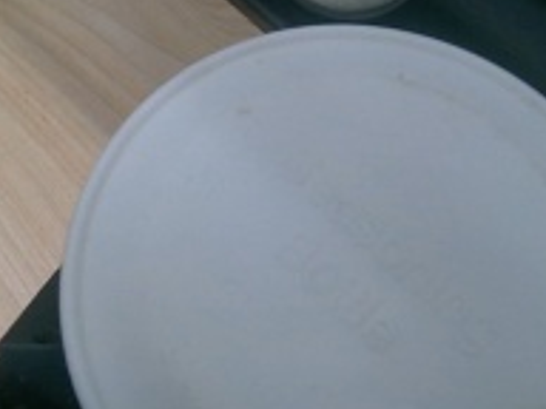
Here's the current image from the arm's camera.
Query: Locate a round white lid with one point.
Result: column 365, row 299
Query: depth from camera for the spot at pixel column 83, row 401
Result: Approx. 2.6 inches.
